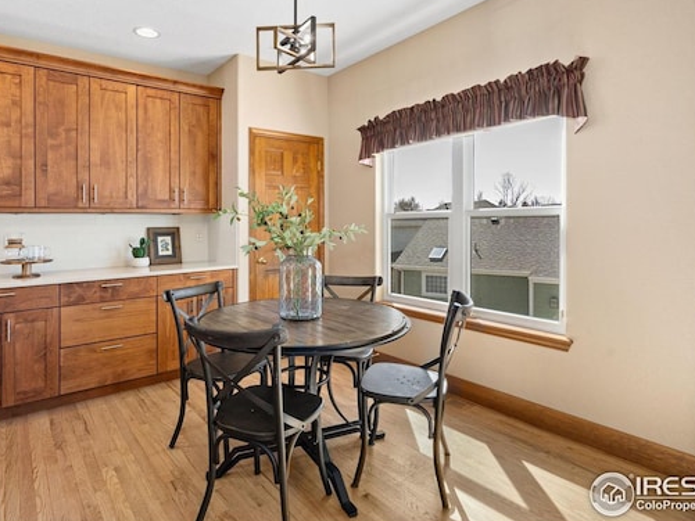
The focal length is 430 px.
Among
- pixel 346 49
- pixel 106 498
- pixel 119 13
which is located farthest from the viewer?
pixel 346 49

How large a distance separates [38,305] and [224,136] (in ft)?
6.97

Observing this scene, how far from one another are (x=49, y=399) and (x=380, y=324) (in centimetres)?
252

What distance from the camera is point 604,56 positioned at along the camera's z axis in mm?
2434

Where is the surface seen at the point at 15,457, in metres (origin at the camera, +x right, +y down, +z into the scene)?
(-1.86, 1.10, 2.30)

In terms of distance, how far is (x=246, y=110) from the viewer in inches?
149

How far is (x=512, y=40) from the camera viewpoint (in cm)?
284

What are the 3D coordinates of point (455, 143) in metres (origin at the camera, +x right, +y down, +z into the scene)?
(0.82, -0.91, 3.36)

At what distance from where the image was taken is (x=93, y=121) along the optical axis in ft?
10.8

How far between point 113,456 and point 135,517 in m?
0.61

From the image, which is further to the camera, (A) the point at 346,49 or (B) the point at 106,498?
(A) the point at 346,49

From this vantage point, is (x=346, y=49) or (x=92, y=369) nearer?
(x=92, y=369)

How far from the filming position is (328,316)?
2.33m

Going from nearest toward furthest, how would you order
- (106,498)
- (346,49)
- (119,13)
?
(106,498)
(119,13)
(346,49)

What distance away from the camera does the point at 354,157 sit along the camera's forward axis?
411 cm

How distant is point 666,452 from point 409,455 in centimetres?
127

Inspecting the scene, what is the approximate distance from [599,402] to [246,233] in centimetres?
286

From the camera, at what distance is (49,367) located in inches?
115

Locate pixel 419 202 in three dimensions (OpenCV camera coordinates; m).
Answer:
(0.60, -0.49, 3.69)

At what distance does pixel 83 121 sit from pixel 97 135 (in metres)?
0.14

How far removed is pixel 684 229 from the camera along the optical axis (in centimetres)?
221

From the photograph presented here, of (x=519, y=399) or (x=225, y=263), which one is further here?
(x=225, y=263)

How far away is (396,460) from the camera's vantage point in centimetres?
240
